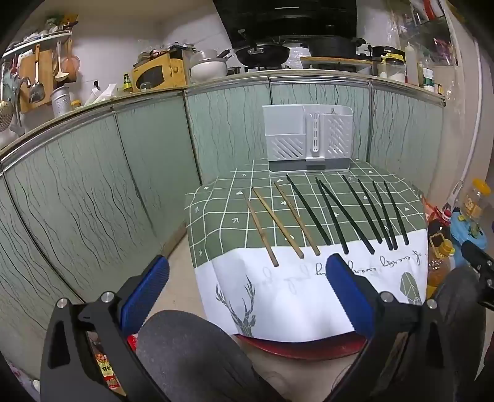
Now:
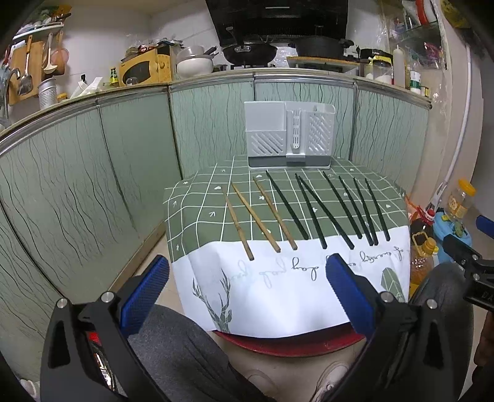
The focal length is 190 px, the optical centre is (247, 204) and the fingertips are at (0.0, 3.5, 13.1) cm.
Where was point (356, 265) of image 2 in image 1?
[377, 270]
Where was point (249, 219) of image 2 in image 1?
[272, 225]
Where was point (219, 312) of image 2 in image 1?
[243, 317]
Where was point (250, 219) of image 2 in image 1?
[273, 225]
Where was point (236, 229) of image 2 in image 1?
[260, 236]
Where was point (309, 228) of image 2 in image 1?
[331, 233]
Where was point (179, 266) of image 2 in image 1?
[202, 271]
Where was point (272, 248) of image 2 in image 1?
[295, 254]
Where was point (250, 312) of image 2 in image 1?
[274, 318]
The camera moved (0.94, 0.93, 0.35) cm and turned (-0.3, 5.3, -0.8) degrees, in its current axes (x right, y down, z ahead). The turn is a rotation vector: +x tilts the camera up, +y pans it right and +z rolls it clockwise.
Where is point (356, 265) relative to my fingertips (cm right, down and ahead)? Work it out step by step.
Same point in image 1: (377, 270)
Lens distortion: too large to triangulate
Depth by eye ≈ 23.4 cm
Right of the camera ≈ 16.0 cm
Down from the camera ≈ 8.8 cm
Offset = (right, down, depth) - fingertips = (16.0, 8.8, 23.4) - (0.0, 3.5, 13.1) = (16.0, 5.3, 10.3) cm
Between the fingers? no
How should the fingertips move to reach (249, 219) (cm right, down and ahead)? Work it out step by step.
Same point in image 1: (272, 225)
Lens distortion: small
Without the rotation = (272, 225) rotated by (0.3, -5.3, 0.8) degrees = (254, 224)
Parallax in x = 254 - 249 = 5 px, too small to triangulate
Depth by eye ≈ 33.7 cm
Right of the camera = (x - centre x) · depth / focal length = (249 - 247) · 33.7 / 190 = 0.4 cm
Down from the camera = (y - centre y) · depth / focal length = (219 - 204) · 33.7 / 190 = 2.7 cm
Offset = (right, down, depth) - fingertips = (0.4, 2.7, 33.7) - (0.0, 3.5, 13.1) = (0.4, -0.8, 20.6) cm
Between the fingers? no
